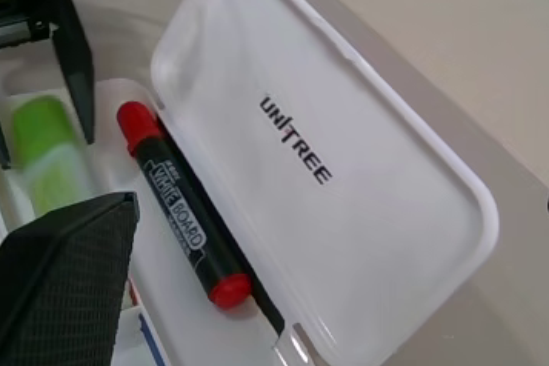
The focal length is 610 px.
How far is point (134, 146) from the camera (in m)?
0.286
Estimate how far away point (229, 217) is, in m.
0.259
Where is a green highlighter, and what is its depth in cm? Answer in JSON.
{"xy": [54, 169], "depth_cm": 27.0}
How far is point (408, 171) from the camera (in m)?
0.194
